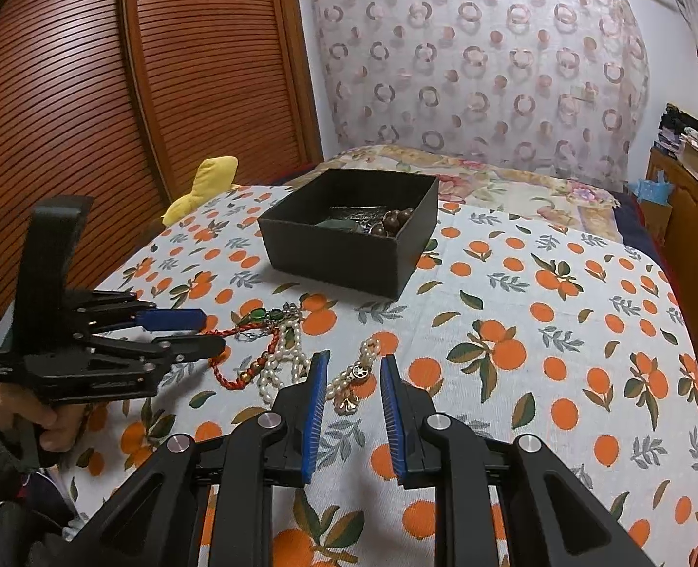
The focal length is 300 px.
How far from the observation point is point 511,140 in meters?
1.619

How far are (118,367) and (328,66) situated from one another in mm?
2411

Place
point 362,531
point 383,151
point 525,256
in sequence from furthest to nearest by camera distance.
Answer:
point 383,151 > point 525,256 > point 362,531

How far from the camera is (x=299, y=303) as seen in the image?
9.64 inches

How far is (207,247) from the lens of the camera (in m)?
0.346

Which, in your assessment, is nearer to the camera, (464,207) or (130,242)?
(464,207)

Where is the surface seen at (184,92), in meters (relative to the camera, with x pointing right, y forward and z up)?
(-0.529, 0.710, 0.613)

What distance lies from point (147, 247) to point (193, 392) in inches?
12.05

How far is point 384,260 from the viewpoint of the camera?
21.1 cm

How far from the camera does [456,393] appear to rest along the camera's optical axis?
164 mm

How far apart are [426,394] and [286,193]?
40.8cm

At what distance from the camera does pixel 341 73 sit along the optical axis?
184.6 centimetres

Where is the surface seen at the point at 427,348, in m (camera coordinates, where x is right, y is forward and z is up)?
(0.053, 0.193, -0.043)

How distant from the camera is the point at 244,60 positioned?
0.866 m

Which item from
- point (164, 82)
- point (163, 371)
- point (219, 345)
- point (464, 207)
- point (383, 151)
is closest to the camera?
point (163, 371)

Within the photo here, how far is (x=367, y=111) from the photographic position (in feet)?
6.475

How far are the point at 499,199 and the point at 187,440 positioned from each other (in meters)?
1.120

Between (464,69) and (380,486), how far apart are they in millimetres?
2125

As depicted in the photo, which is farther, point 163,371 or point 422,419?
point 163,371

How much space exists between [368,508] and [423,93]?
217.5 cm

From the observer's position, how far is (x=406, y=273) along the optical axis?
24.0cm

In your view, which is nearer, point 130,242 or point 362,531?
point 362,531

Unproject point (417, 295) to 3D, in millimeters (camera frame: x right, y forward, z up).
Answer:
(54, 234, -9)
